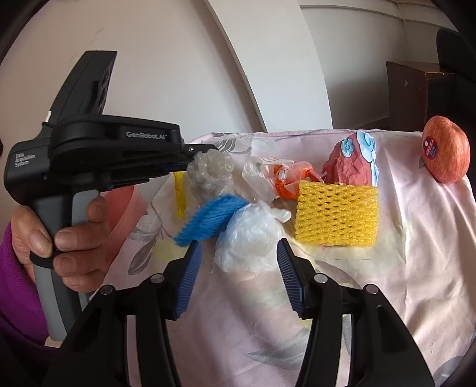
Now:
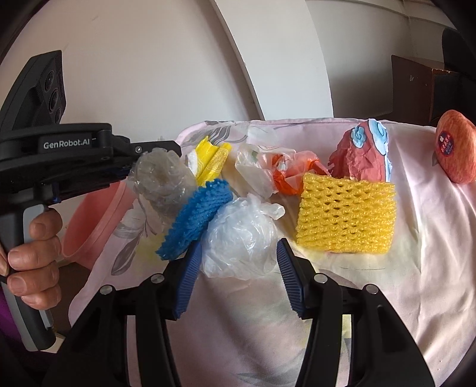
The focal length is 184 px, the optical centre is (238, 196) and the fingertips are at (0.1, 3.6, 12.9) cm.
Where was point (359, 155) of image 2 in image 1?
[348, 163]
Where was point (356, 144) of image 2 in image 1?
[345, 154]
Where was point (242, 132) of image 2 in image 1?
[246, 144]
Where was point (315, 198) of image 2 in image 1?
[309, 200]
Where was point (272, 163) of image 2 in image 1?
[274, 172]
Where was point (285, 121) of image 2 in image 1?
[285, 133]
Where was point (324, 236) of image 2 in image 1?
[317, 232]
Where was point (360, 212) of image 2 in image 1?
[347, 212]
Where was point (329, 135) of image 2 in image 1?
[324, 145]
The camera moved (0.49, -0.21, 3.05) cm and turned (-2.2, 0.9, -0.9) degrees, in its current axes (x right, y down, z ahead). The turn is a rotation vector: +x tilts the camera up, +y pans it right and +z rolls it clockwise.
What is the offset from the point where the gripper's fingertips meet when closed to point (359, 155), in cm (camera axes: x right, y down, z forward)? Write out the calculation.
In image 1: (348, 163)
Lens distortion: too large to triangulate
Estimated depth ~ 13.0 cm
Right of the camera ~ 10.4 cm
Down from the camera ~ -3.5 cm
From the fingertips = (right, down, depth) - fingertips = (10.4, -3.5, 13.0) - (0.1, 3.6, 12.9) = (10.3, -7.1, 0.1) cm
Between the fingers? no
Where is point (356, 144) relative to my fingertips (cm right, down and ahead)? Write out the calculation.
In image 1: (345, 154)
Lens distortion: too large to triangulate
Estimated depth ~ 13.3 cm
Right of the camera ~ 10.4 cm
Down from the camera ~ -4.6 cm
From the fingertips = (right, down, depth) - fingertips = (10.4, -4.6, 13.3) - (0.1, 3.6, 12.9) = (10.3, -8.2, 0.4) cm
Between the fingers? no
